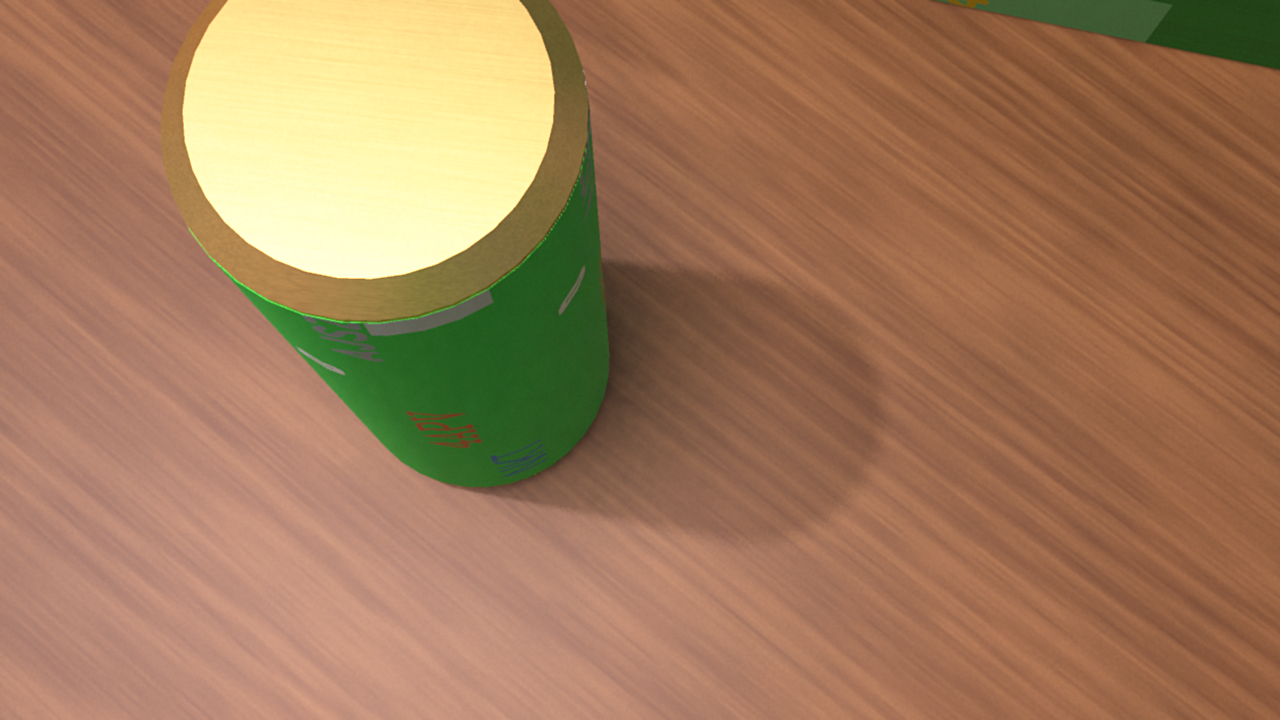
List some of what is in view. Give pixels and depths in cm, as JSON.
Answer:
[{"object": "can", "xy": [406, 213], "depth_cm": 17.1}]

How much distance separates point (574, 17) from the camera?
32.4 centimetres

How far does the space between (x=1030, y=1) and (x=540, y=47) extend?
0.176 metres

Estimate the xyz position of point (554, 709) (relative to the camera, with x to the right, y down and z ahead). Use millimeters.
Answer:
(-17, 70, 287)

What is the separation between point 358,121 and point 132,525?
155 mm

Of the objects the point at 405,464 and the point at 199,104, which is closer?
the point at 199,104

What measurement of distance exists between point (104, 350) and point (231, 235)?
0.492 feet

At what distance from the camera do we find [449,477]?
284mm

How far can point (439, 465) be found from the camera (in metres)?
0.271

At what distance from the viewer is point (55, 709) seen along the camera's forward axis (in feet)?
0.941

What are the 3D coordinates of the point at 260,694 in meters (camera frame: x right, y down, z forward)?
(-0.076, 0.067, 0.287)

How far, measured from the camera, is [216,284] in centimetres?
30.8

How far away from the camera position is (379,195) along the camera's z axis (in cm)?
17.1

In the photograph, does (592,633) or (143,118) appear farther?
(143,118)

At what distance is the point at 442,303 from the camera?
0.172 metres

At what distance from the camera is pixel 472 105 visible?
17.4cm

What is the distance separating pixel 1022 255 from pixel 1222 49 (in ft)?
0.215

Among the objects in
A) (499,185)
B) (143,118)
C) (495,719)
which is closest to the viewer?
(499,185)
